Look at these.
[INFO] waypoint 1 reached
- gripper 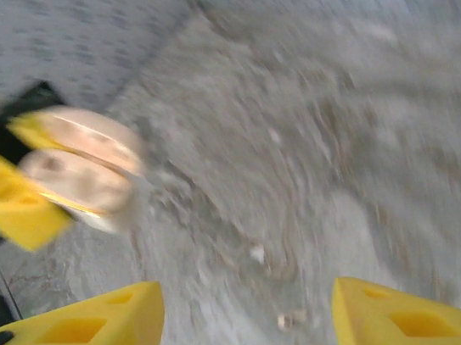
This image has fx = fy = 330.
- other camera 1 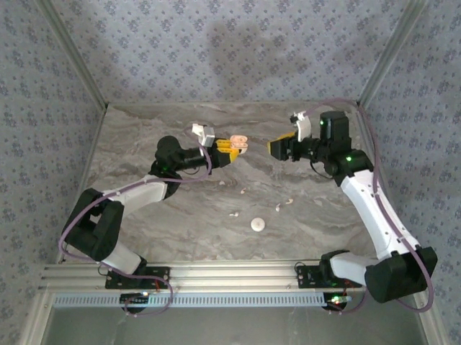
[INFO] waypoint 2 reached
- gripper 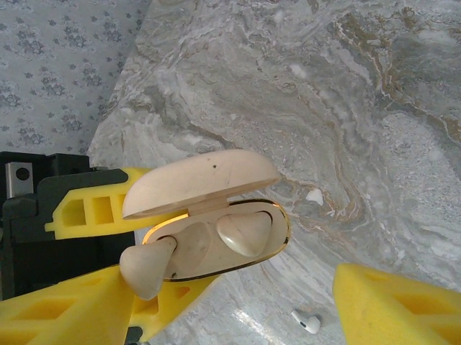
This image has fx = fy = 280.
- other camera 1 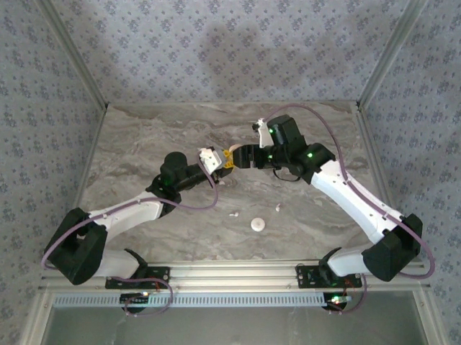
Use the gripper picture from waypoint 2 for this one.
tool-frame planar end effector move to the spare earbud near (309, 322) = right: 8.2 centimetres; down: 20.4 centimetres
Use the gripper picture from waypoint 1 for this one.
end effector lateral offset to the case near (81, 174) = left: 7.3 centimetres
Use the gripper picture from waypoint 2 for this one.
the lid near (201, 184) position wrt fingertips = left: 1.0 centimetres; up: 3.2 centimetres; forward: 0.7 centimetres
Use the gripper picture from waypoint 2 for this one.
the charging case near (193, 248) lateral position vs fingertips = left: 1.4 centimetres
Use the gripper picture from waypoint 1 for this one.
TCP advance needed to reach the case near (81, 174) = 6.1 centimetres
